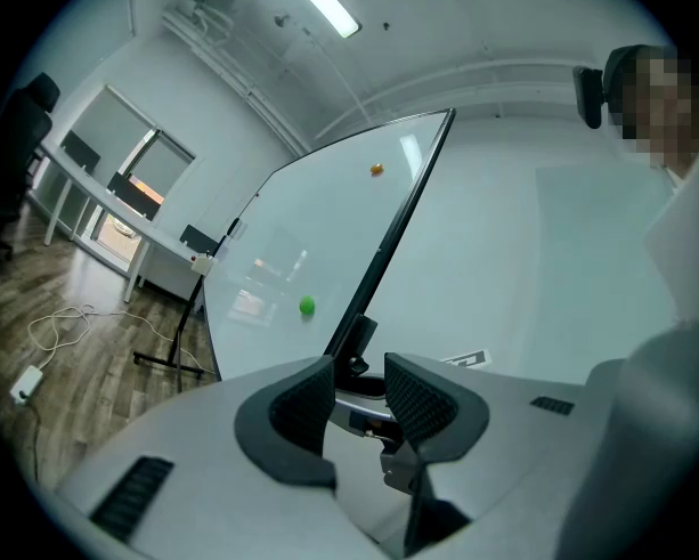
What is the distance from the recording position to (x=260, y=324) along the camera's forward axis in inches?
13.48

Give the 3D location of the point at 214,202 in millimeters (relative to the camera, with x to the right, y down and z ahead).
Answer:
(-1881, -1061, 1925)

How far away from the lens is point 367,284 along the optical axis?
0.230 metres

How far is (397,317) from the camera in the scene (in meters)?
0.873

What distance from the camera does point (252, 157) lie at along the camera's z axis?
205.4 cm

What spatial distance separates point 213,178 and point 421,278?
2.830m

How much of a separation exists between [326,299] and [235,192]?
273.8cm

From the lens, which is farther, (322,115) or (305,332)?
(322,115)

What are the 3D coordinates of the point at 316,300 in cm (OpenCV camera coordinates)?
(-5.4, 3.4, 27.7)

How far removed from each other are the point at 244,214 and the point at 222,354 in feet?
2.862

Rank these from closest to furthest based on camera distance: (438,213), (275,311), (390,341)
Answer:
(275,311)
(390,341)
(438,213)

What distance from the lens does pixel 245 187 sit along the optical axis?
2136mm

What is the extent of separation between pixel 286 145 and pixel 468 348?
129.50 inches

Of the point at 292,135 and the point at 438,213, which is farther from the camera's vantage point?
the point at 292,135

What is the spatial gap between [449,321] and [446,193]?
35.01 inches

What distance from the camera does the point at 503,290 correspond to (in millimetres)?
609

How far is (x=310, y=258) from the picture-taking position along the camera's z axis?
1.103 feet

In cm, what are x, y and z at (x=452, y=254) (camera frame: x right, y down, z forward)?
(55.3, -13.4, 83.6)

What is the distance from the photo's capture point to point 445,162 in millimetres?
1161

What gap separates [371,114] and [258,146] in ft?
5.614

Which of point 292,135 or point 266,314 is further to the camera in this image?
point 292,135

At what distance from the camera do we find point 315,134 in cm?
213.5

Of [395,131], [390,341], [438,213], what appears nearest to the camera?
[395,131]
